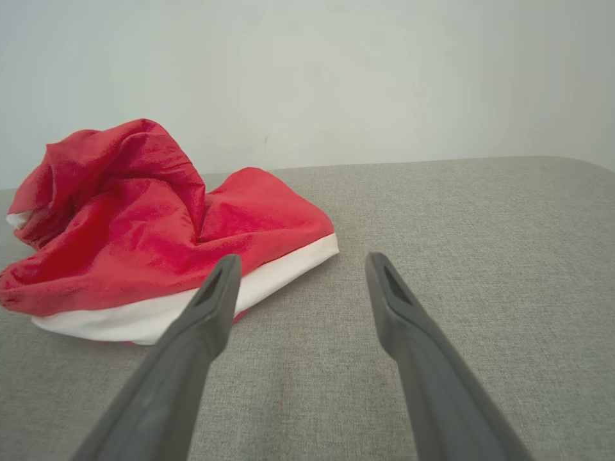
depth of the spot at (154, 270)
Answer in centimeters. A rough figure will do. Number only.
20

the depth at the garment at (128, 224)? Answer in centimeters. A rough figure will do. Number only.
23

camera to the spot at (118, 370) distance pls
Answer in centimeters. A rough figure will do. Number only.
18

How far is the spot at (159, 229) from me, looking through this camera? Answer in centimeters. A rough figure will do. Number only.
22

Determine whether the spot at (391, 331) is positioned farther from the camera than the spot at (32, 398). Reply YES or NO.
NO

